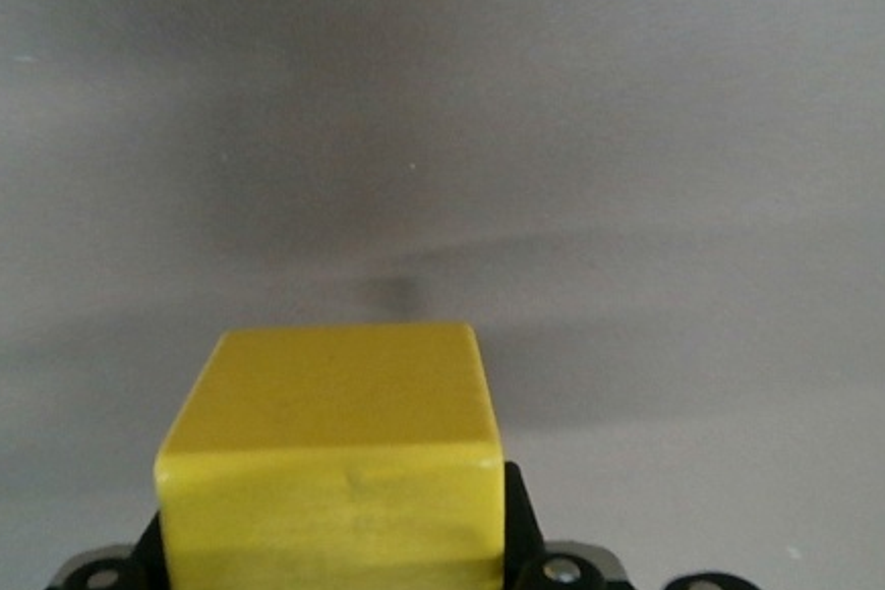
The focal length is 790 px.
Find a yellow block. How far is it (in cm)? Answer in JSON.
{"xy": [328, 468], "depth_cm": 11.3}
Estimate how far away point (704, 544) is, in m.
0.219
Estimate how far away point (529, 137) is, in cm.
17.8
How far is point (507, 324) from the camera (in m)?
0.195
